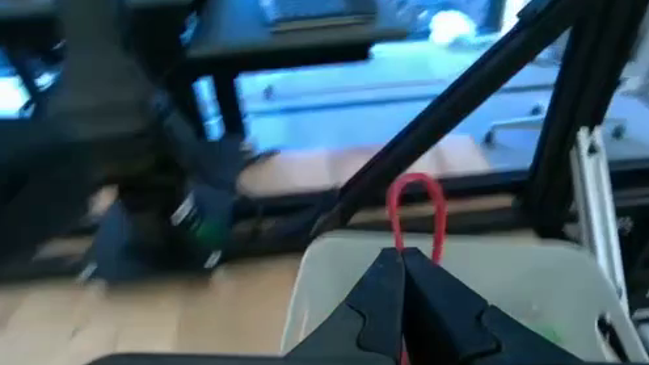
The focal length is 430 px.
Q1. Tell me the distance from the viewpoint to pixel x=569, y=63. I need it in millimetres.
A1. 302 mm

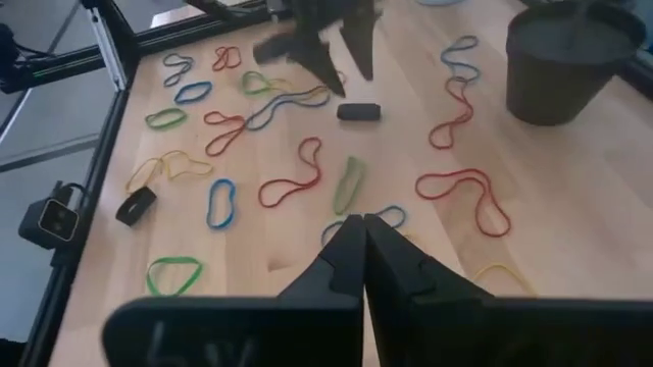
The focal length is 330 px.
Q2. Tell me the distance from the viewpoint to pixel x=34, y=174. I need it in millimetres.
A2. 1941 mm

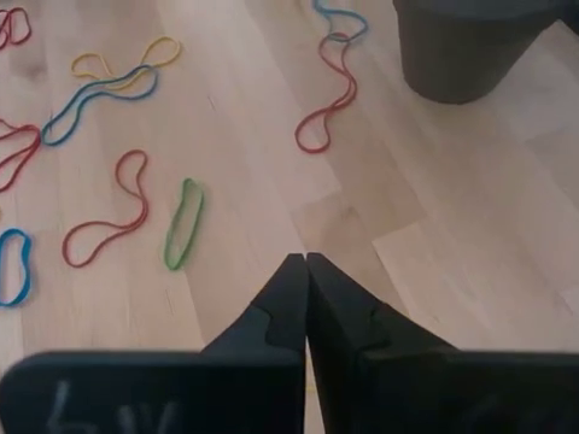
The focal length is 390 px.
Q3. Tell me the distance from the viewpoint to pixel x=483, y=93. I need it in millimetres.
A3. 332 mm

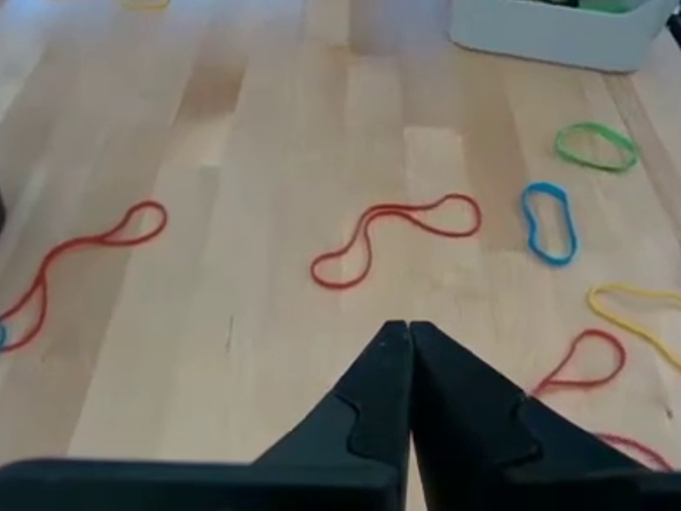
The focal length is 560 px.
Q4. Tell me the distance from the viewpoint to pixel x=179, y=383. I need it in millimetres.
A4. 318 mm

